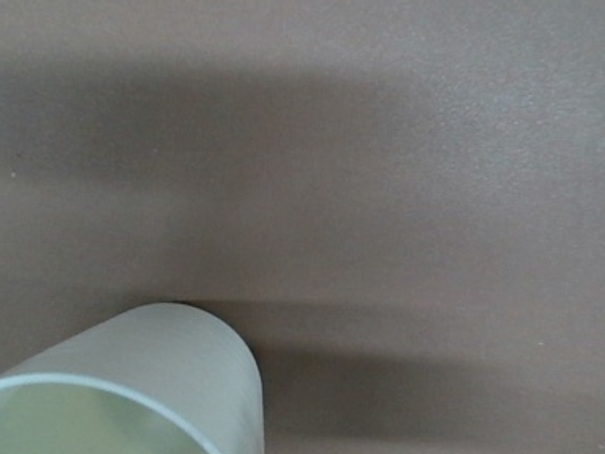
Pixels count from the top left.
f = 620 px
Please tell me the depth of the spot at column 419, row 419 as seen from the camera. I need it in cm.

19.4 cm

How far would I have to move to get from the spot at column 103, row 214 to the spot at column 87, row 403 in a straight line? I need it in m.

0.059 m

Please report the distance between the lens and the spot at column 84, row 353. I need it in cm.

12.8 cm

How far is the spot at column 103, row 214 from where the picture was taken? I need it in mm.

189 mm

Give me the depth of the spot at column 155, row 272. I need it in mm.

191 mm

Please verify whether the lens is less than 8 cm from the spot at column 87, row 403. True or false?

false

